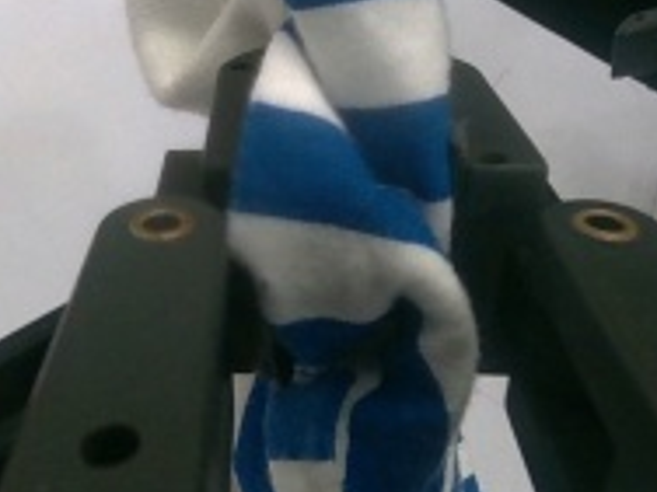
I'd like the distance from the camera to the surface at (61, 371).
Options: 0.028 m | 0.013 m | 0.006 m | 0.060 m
0.060 m
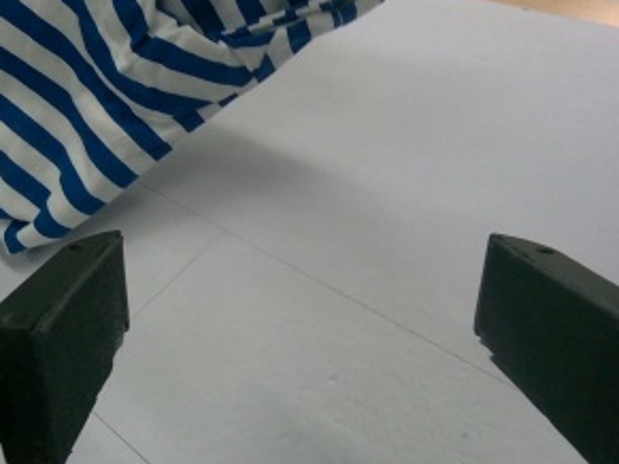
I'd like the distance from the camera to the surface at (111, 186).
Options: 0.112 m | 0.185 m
0.185 m
